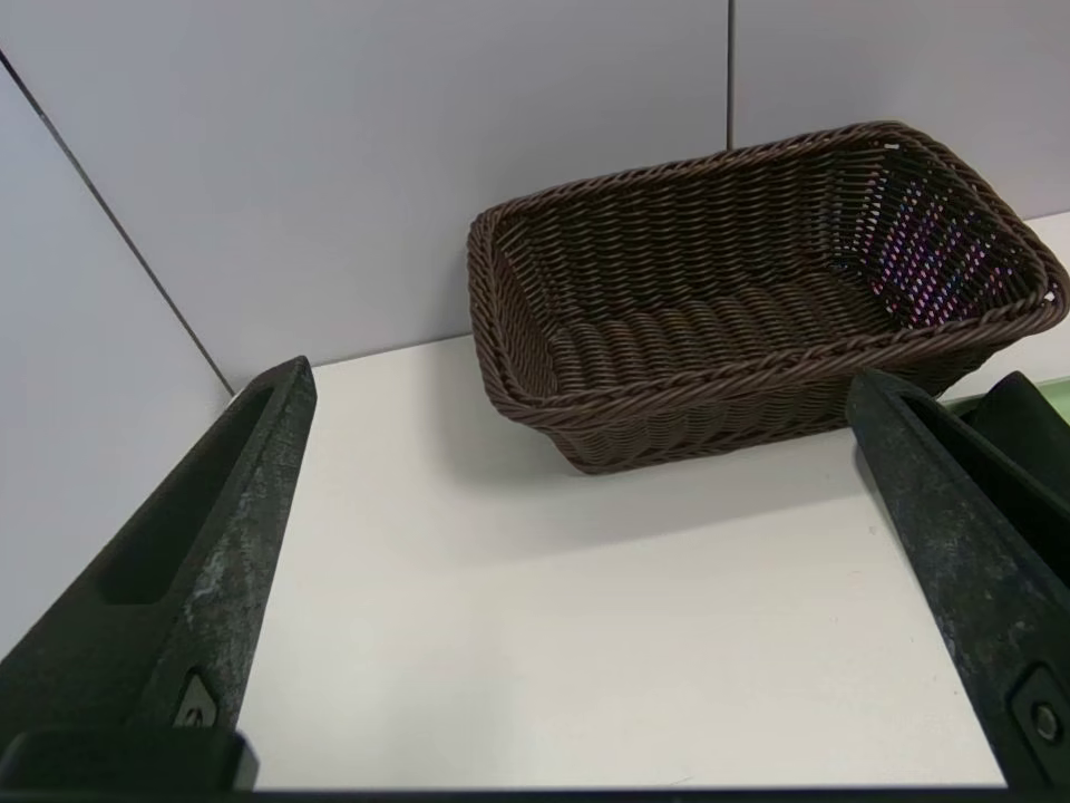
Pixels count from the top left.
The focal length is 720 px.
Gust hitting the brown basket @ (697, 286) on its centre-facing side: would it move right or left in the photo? right
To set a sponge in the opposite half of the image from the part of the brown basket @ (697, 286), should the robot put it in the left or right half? left
